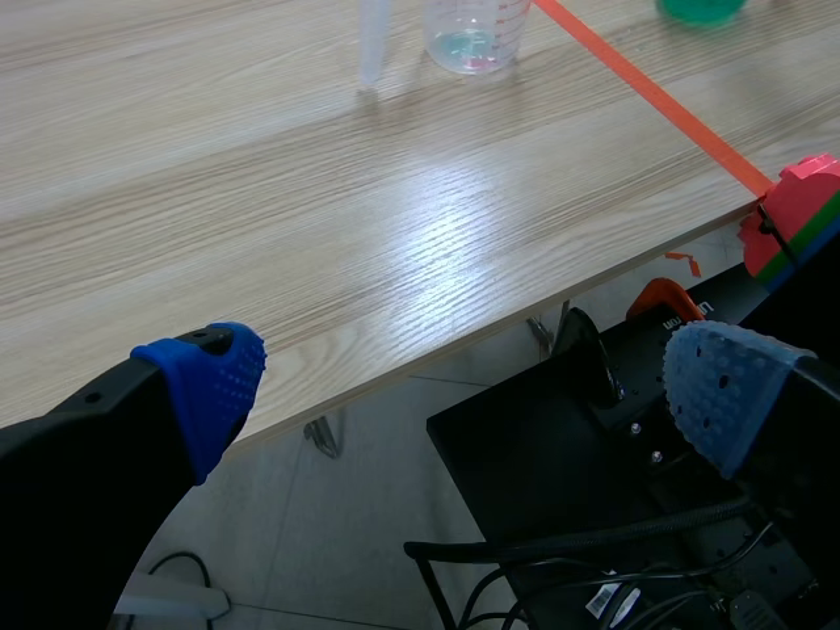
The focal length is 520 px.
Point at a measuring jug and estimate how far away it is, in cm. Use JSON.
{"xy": [474, 36], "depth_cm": 37.2}
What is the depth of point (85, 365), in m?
0.272
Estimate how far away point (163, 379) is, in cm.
8.4
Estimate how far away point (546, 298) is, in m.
0.299
